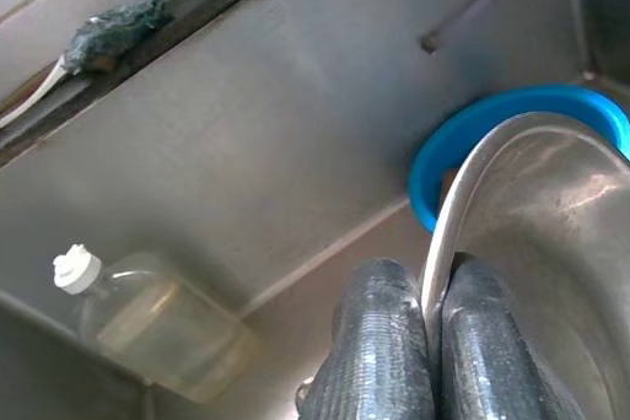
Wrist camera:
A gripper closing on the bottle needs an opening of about 7.6 centimeters.
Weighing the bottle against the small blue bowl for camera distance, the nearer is the bottle.
